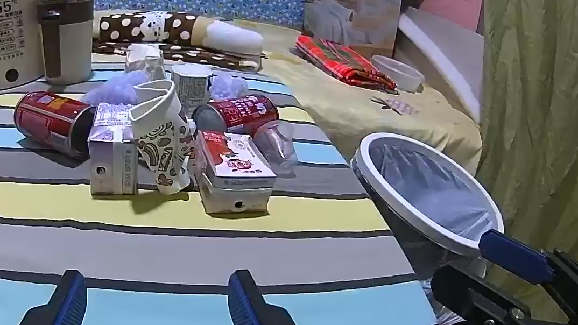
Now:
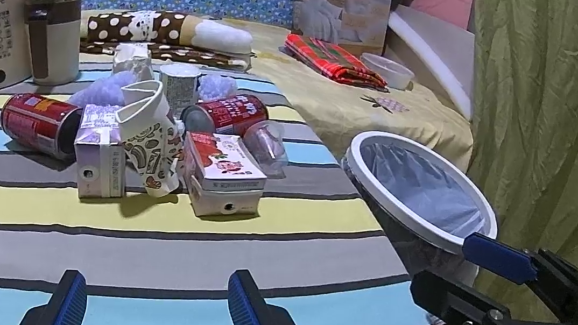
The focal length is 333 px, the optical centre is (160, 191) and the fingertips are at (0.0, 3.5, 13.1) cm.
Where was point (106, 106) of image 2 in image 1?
[119, 105]
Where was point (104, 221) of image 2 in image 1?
[116, 217]
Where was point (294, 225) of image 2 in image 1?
[302, 223]
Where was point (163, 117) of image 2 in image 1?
[175, 116]
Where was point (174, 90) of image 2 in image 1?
[185, 89]
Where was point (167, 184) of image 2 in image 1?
[179, 181]
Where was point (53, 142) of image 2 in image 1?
[66, 139]
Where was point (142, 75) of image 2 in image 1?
[154, 74]
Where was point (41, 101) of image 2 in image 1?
[54, 100]
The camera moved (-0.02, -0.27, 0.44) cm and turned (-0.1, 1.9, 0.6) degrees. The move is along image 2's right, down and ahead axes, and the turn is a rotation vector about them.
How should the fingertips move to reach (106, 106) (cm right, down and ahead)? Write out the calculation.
Match in image 1: (119, 105)
Lens distortion: small
With the camera's turn undone = (119, 105) rotated by (0.1, -1.9, -0.6) degrees = (107, 104)
Disparity in y = 104 − 106 = -2 px, too small to triangulate
Depth ≈ 28.0 cm
Right of the camera ≈ -4.7 cm
Down from the camera ≈ -7.3 cm
Offset = (right, down, depth) − fingertips = (-4.7, -7.3, 28.0) − (0.0, 3.5, 13.1) = (-4.7, -10.8, 14.9) cm
Between the fingers? no
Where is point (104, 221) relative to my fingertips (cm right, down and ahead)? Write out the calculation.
Match in image 1: (116, 217)
Lens distortion: small
With the camera's turn undone = (116, 217) rotated by (0.1, -1.9, -0.6) degrees = (105, 217)
Disparity in y = 217 − 221 = -4 px, too small to triangulate
Depth ≈ 24.0 cm
Right of the camera ≈ -4.1 cm
Down from the camera ≈ 2.3 cm
Offset = (right, down, depth) − fingertips = (-4.1, 2.3, 24.0) − (0.0, 3.5, 13.1) = (-4.1, -1.2, 10.9) cm
Between the fingers? no
